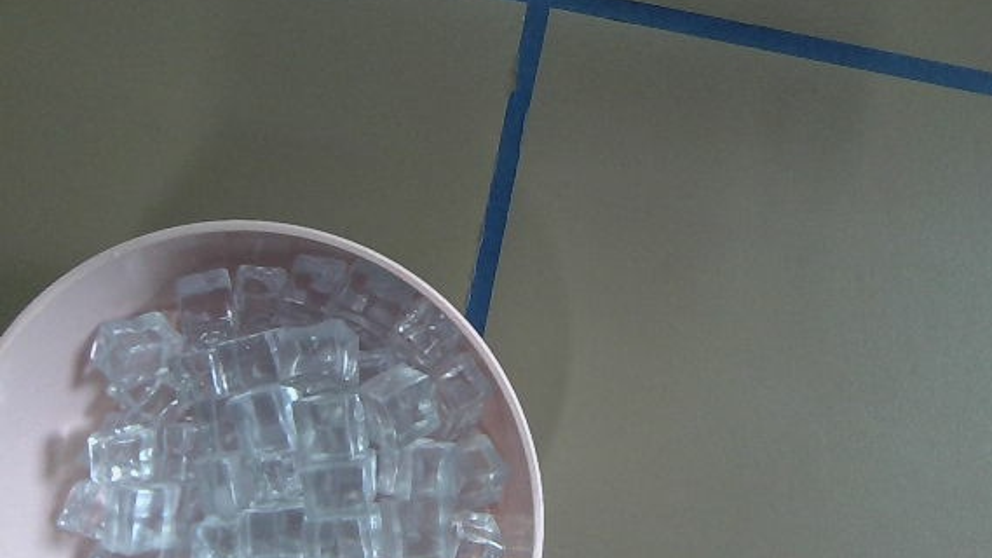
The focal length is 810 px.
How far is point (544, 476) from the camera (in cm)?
36.9
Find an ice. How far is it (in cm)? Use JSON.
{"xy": [203, 292], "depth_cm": 31.4}
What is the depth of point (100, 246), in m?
0.366
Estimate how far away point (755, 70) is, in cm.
36.4
